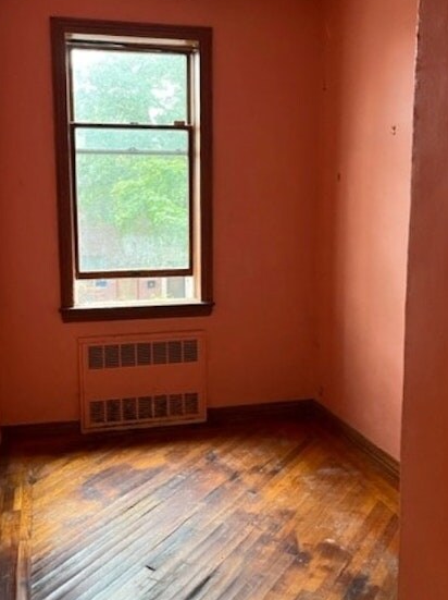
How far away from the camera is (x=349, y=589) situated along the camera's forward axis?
2.28 metres

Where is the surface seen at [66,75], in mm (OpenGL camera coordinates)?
(-906, 1292, -3385)

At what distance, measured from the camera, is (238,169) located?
3.73 meters

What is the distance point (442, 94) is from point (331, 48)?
2820mm

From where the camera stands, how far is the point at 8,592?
2257 millimetres

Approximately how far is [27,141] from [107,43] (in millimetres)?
747

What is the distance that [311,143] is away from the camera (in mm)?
3821

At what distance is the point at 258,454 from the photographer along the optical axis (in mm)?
3482

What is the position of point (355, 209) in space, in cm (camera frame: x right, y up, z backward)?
(76, 52, -343)

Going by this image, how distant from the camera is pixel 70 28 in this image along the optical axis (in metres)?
3.33

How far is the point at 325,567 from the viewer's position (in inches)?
95.2

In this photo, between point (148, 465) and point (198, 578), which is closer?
point (198, 578)

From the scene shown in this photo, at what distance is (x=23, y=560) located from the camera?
8.07ft

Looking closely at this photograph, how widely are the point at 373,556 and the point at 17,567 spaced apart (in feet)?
4.68

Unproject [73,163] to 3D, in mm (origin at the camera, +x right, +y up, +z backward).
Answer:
(-894, 808, -3508)

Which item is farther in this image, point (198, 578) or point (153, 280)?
point (153, 280)

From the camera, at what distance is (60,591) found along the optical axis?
7.46 ft

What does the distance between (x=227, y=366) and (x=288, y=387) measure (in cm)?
46

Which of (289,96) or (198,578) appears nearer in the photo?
(198,578)

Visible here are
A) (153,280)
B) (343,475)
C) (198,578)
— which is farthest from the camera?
(153,280)

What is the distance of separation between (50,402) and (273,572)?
1840 millimetres

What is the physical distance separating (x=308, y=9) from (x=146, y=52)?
106cm

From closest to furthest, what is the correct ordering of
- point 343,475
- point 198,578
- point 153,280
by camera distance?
1. point 198,578
2. point 343,475
3. point 153,280
